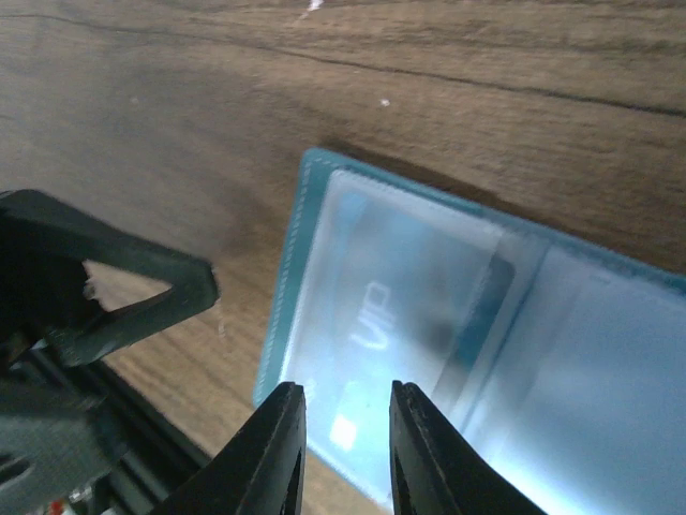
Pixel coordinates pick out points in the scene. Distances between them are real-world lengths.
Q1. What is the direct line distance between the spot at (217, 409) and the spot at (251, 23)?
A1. approximately 16.2 centimeters

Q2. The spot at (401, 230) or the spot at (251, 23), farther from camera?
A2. the spot at (251, 23)

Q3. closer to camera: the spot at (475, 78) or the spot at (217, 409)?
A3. the spot at (475, 78)

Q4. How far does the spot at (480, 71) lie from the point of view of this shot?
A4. approximately 10.7 centimeters

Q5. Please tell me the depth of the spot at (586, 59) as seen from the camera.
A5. approximately 9.4 centimeters

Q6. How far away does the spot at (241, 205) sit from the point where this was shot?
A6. approximately 16.4 centimeters

